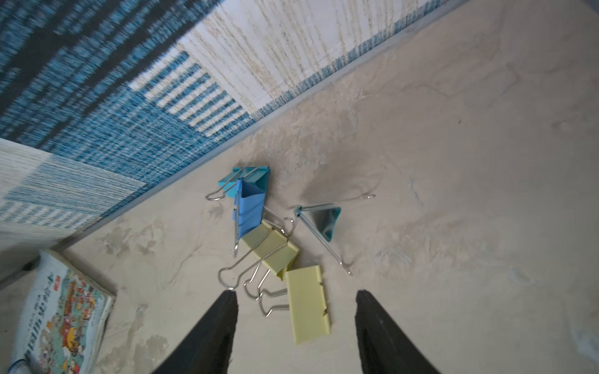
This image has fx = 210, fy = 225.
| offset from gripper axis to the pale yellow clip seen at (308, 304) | right by 0.4 inches and down by 3.0 inches |
